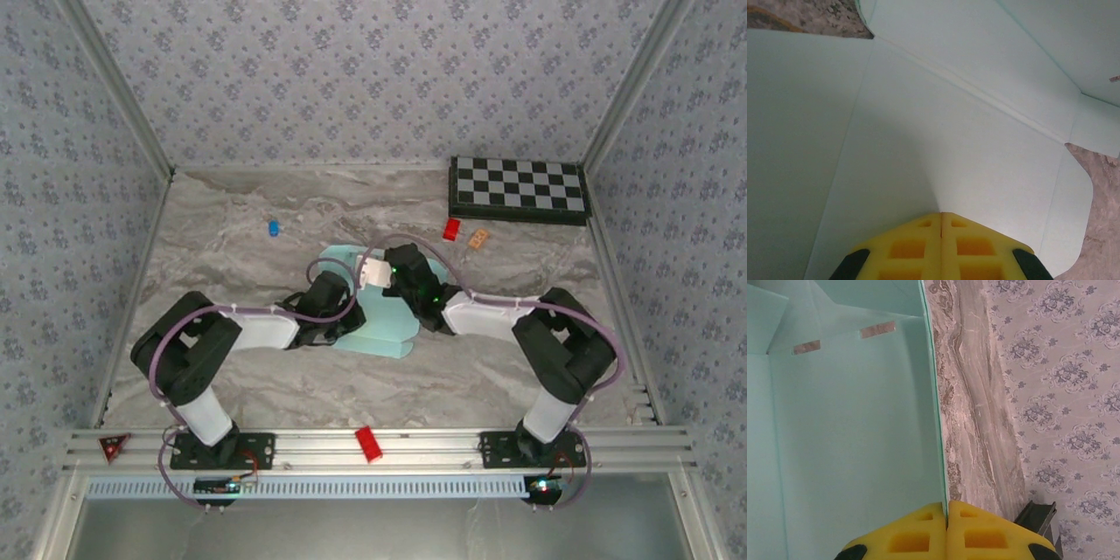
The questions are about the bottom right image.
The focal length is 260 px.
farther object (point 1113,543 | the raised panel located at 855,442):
point 1113,543
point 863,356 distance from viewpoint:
13 cm
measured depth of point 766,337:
15 cm
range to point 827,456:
15 cm
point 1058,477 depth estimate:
46 cm
